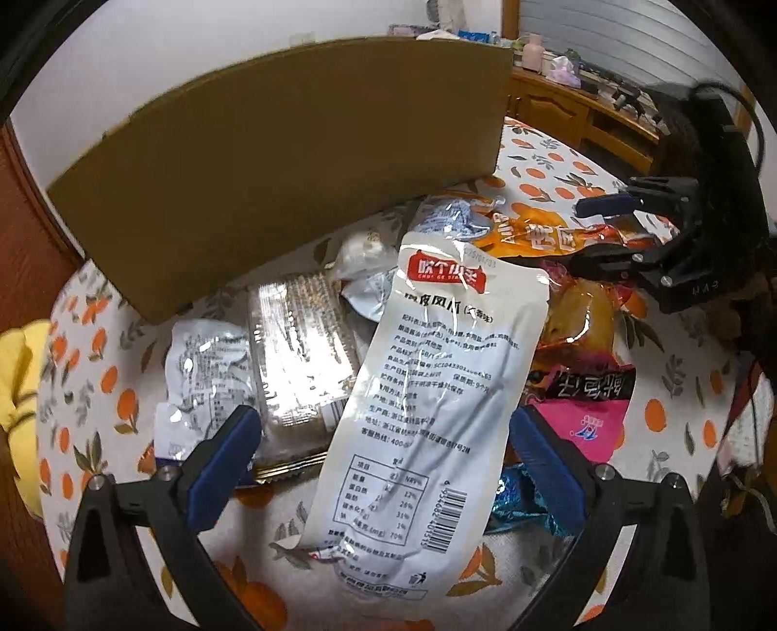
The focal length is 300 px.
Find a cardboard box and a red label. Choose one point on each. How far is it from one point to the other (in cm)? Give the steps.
Cardboard box: at (292, 160), depth ≈ 13.6 cm
Red label: at (447, 273), depth ≈ 13.3 cm
Difference across the image ≈ 10.0 cm
Depth difference = 13.6 − 13.3 = 0.3 cm
Total distance = √(difference across the image² + depth difference²) = √(10.0² + 0.3²) = 10.0 cm
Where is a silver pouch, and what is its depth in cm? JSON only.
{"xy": [204, 369], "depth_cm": 11.7}
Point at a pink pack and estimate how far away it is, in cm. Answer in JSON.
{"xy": [583, 418], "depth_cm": 10.9}
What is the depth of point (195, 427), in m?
0.10
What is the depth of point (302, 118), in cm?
11.9
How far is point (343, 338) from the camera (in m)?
0.12
